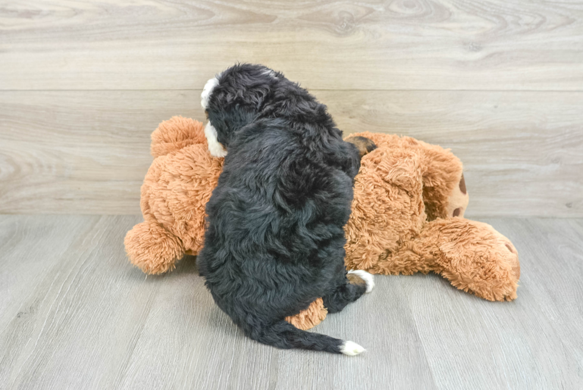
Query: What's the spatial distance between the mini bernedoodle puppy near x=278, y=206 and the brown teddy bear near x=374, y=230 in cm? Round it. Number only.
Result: 19
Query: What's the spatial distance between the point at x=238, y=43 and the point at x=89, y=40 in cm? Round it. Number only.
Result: 22
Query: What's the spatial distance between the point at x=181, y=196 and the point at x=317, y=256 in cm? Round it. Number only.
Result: 22
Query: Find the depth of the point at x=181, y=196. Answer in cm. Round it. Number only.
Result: 73
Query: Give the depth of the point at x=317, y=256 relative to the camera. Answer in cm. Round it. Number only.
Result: 62
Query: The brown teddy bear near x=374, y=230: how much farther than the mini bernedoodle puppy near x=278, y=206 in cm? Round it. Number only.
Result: 13
